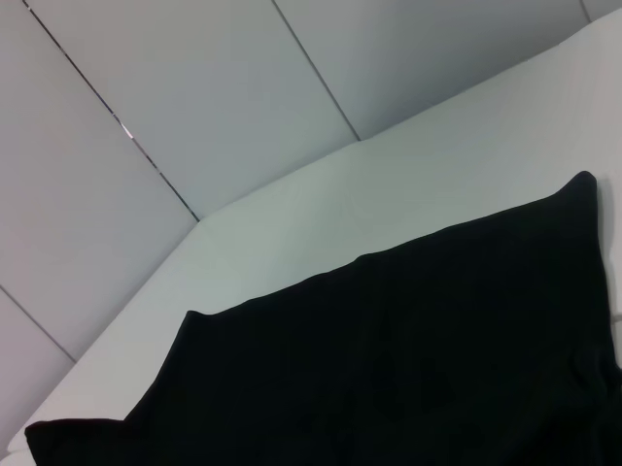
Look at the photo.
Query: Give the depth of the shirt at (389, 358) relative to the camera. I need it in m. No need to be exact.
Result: 0.46
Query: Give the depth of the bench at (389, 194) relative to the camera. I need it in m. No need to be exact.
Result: 0.74
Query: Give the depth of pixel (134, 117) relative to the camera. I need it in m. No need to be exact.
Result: 1.12
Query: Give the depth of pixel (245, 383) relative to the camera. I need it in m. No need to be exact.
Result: 0.56
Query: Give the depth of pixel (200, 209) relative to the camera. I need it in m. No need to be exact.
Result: 1.22
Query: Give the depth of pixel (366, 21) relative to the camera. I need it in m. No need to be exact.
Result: 0.90
